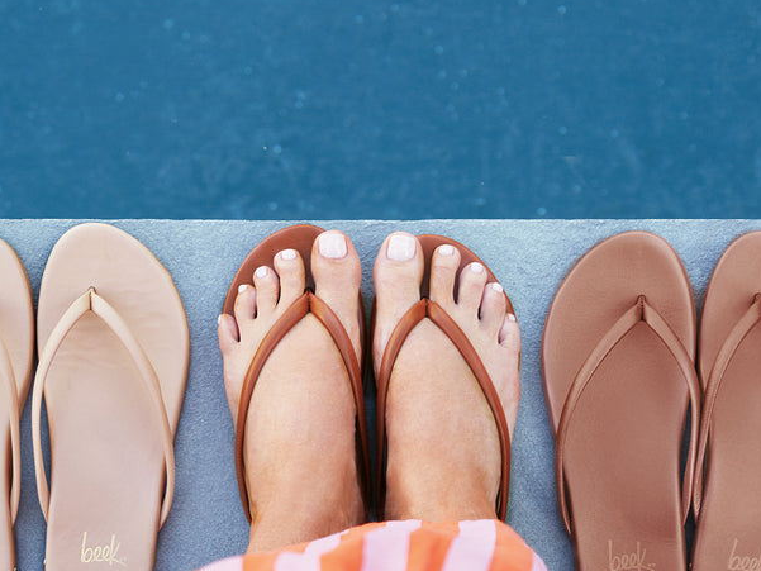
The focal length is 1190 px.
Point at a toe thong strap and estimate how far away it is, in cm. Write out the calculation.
Position in the image: (258, 365)
Endpoints: (250, 517), (323, 301)
Apparent span = √((323 − 250)² + (517 − 301)²) = 228 px
Actual span ≈ 14.2 cm
Depth = focal length × actual span ÷ apparent span = 1190 × 14.2 ÷ 228 = 74.1 cm
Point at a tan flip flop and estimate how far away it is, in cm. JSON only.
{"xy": [106, 420], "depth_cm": 74.2}
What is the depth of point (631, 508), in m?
0.730
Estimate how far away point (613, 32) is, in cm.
77.6
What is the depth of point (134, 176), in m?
0.775
